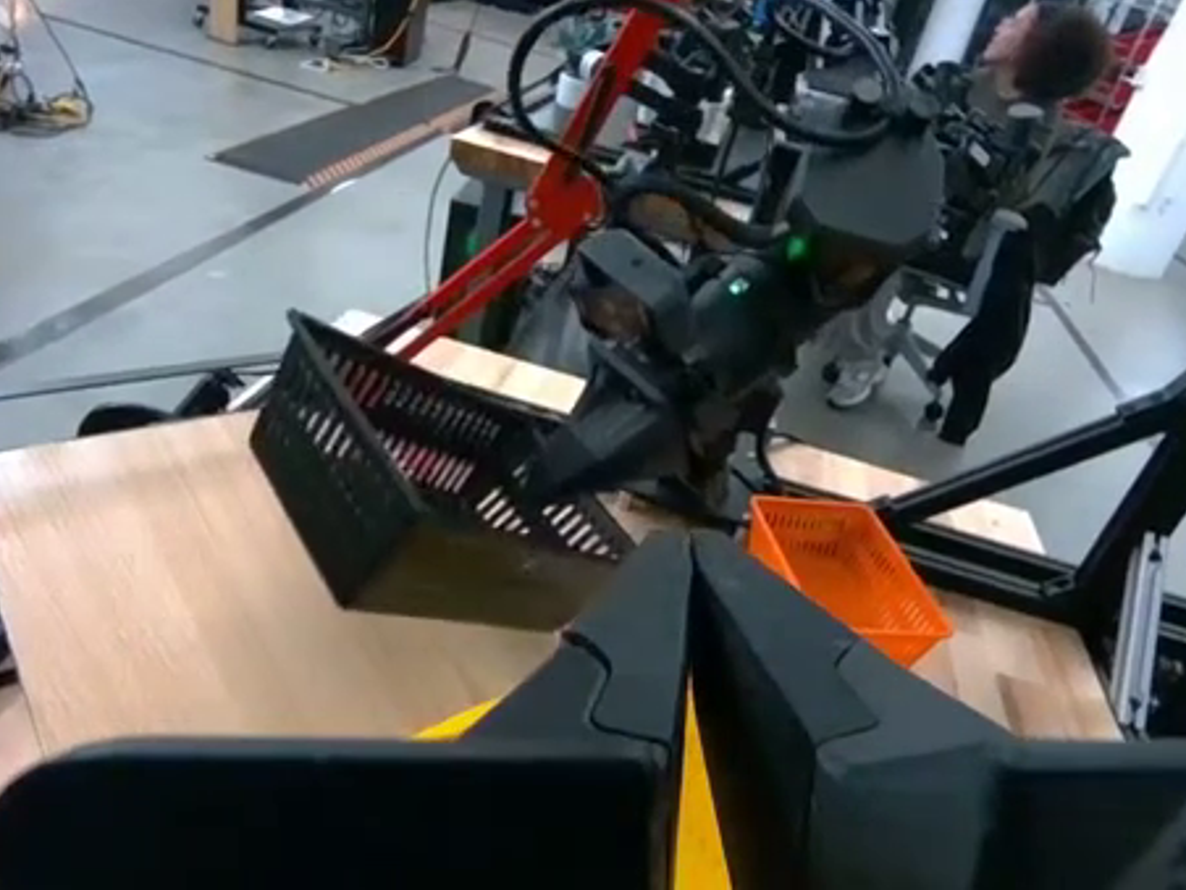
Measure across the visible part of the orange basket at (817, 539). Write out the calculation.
True size ≈ 17.9 cm
Opposite edges: (764, 496), (948, 635)
Size in pixels = √((948 - 764)² + (635 - 496)²) = 231 px
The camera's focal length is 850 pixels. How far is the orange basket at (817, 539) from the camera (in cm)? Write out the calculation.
Depth = focal length × true size / size in pixels = 850 × 17.9 / 231 = 65.9 cm
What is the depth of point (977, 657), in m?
0.686
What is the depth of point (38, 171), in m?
3.074
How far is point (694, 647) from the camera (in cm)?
8.6
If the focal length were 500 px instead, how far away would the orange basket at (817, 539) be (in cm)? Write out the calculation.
Depth = focal length × true size / size in pixels = 500 × 17.9 / 231 = 38.7 cm
